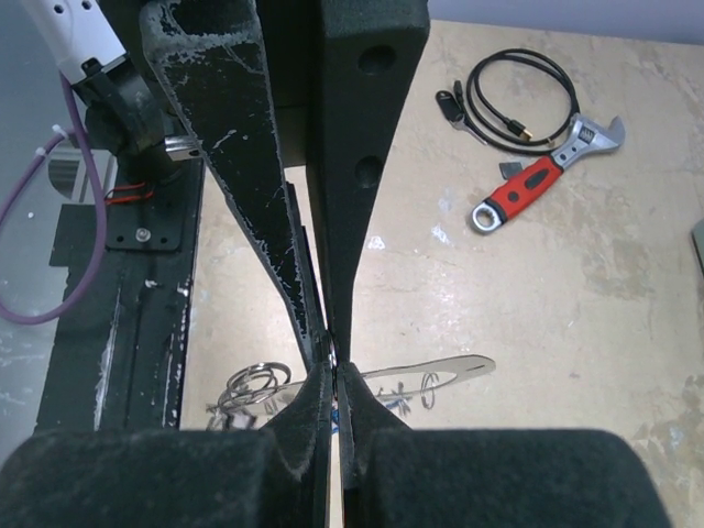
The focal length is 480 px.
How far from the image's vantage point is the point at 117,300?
430mm

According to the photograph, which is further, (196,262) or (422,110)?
(422,110)

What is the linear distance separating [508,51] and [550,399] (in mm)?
446

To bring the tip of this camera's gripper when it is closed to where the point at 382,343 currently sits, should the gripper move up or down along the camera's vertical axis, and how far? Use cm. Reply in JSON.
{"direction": "down", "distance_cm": 4.8}

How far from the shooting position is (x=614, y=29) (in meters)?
0.70

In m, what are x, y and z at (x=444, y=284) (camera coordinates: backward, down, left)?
(-0.488, 0.021, -0.094)

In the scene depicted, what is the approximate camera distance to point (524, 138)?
1.887 ft

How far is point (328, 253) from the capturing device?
13.7cm

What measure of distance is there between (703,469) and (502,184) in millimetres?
342

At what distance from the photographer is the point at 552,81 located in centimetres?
62.8

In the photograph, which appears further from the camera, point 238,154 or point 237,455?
point 238,154

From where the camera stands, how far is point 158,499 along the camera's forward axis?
0.100 feet

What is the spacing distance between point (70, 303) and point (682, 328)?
1.953 feet

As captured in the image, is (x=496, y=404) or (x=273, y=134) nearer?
(x=273, y=134)

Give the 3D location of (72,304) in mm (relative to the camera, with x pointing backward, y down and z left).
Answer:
(-385, 33, 231)

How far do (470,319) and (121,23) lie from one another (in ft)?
1.41

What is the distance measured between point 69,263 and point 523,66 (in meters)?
0.58

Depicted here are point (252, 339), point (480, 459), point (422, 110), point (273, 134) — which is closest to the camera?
point (480, 459)

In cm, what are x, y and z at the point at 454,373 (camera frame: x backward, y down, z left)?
(-45.3, 10.4, -9.7)

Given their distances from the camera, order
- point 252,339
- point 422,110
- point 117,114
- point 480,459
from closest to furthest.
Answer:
point 480,459, point 117,114, point 252,339, point 422,110

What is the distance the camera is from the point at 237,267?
46.5cm

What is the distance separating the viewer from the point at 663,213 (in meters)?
0.57

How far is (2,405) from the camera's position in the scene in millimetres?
381

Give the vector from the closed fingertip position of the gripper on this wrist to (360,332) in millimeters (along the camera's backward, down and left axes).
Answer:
(-308, 37, -13)

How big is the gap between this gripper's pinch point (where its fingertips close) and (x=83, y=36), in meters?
0.33

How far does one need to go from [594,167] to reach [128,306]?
541 millimetres

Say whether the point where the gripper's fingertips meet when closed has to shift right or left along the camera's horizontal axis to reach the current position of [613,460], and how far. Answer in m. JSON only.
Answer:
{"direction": "right", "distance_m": 0.023}
